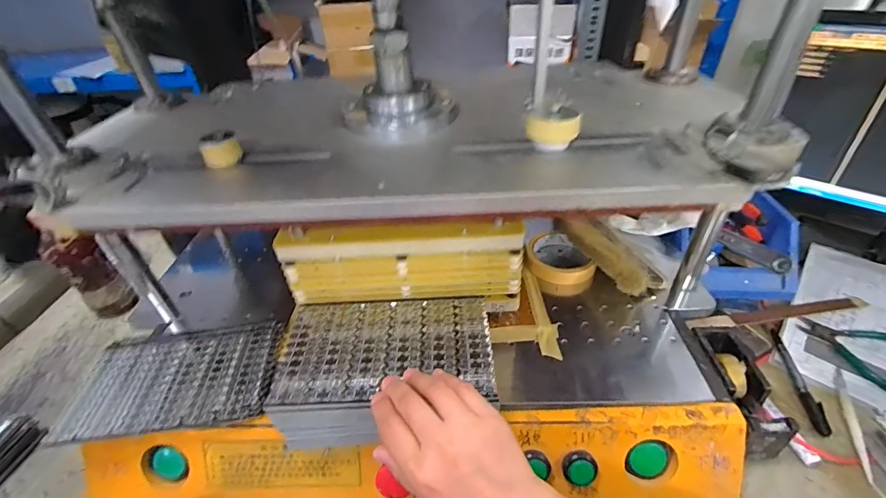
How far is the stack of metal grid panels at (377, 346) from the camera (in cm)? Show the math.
Opposite edges: (263, 403), (496, 384)
True size ≈ 23.0 cm
Size in pixels = √((496 - 263)² + (403 - 384)²) = 234 px
Focal length ≈ 400 px
Depth = focal length · true size / size in pixels = 400 · 23.0 / 234 = 39.3 cm
